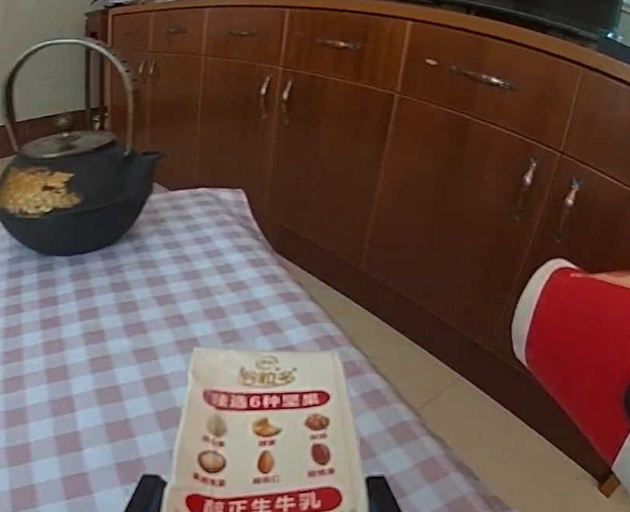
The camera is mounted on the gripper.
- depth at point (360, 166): 112.4 cm
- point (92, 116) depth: 231.2 cm
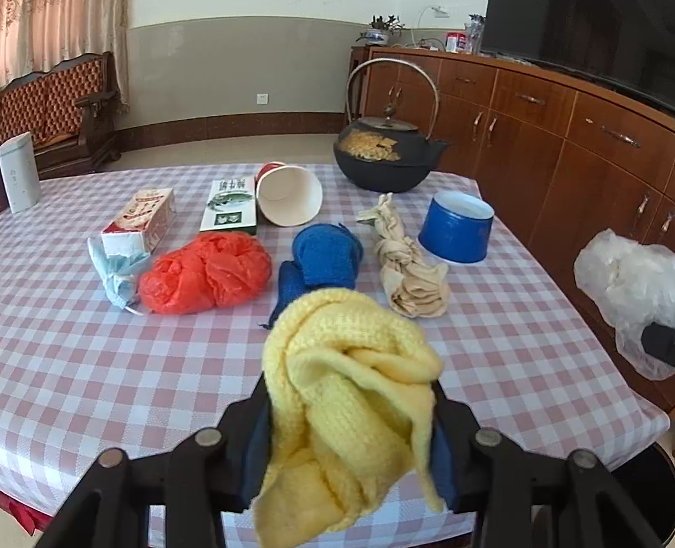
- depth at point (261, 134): 248.5 cm
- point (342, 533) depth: 14.3 cm
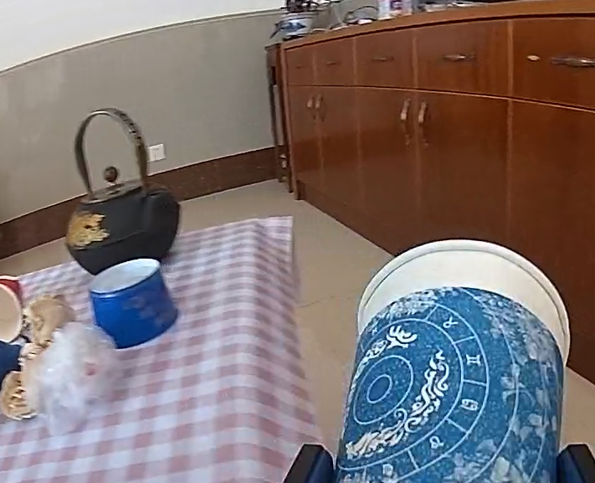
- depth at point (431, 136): 129.3 cm
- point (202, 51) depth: 266.9 cm
